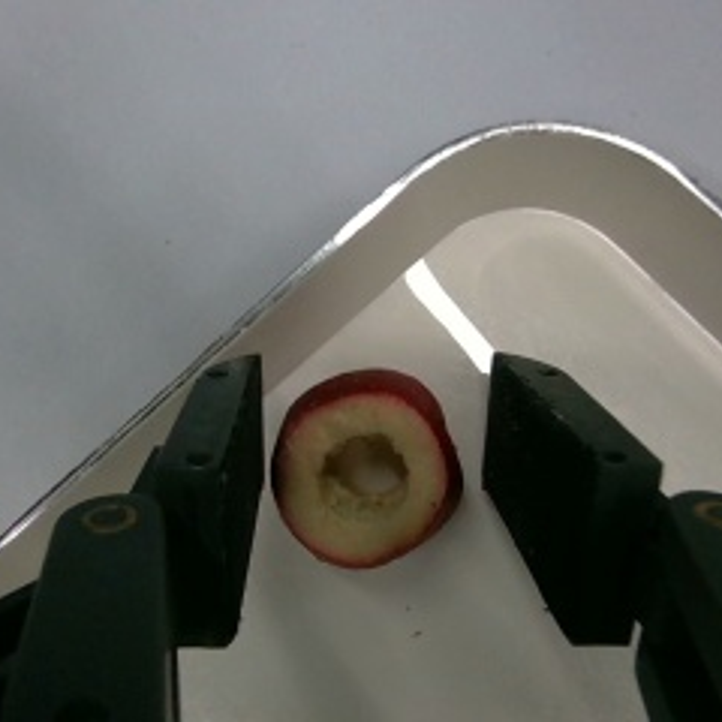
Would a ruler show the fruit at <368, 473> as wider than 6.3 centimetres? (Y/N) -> N
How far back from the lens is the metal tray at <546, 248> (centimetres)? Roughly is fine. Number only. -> 12
